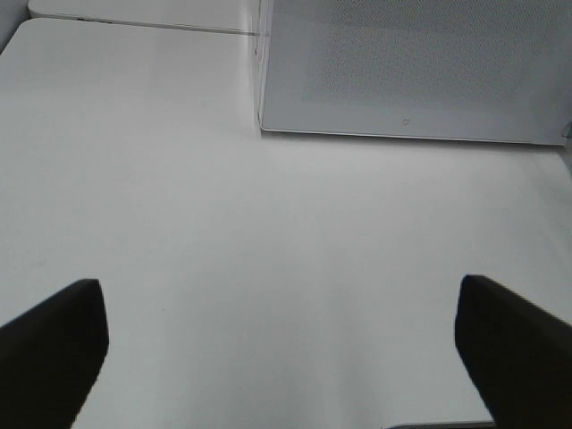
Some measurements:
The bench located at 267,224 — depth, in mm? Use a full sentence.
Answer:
From where the picture was taken, the bench located at 267,224 is about 441 mm away.
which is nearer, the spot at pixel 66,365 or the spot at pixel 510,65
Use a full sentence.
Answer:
In the comparison between the spot at pixel 66,365 and the spot at pixel 510,65, the closer to the camera is the spot at pixel 66,365.
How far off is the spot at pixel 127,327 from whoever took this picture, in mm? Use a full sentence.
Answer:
The spot at pixel 127,327 is at a depth of 361 mm.
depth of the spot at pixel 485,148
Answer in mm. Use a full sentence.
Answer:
The spot at pixel 485,148 lies at roughly 541 mm from the camera.
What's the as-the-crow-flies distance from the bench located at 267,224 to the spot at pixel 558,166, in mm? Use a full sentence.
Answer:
distance from the bench located at 267,224 to the spot at pixel 558,166 is roughly 359 mm
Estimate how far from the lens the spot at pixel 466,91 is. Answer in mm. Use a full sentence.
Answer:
Looking through the camera, the spot at pixel 466,91 is about 470 mm away.
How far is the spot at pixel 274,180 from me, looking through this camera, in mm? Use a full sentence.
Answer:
The spot at pixel 274,180 lies at roughly 480 mm from the camera.
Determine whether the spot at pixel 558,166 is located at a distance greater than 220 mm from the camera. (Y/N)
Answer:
Y
